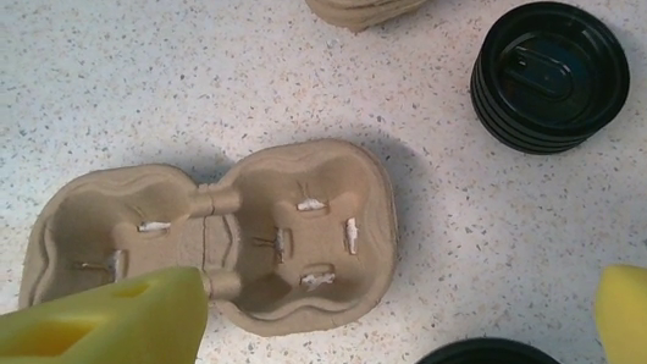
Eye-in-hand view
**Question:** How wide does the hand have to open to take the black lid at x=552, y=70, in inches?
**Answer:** about 3.5 inches

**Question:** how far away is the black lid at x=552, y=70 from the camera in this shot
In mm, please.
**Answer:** about 302 millimeters

